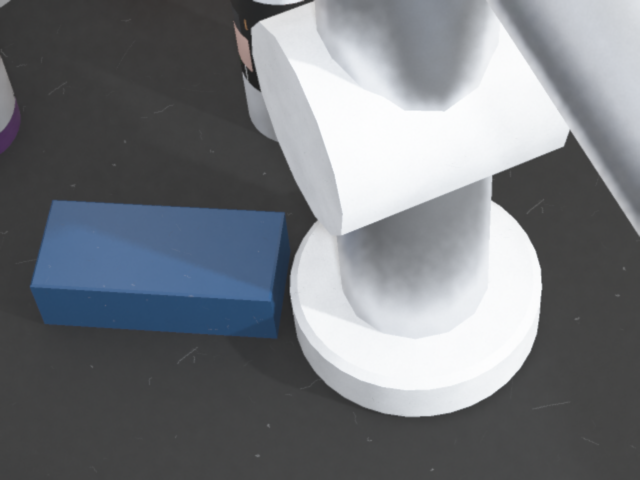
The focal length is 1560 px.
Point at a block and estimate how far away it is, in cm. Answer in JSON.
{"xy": [162, 268], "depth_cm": 79.9}
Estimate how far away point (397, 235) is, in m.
0.698
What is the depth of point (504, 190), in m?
0.860
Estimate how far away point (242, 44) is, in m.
0.839
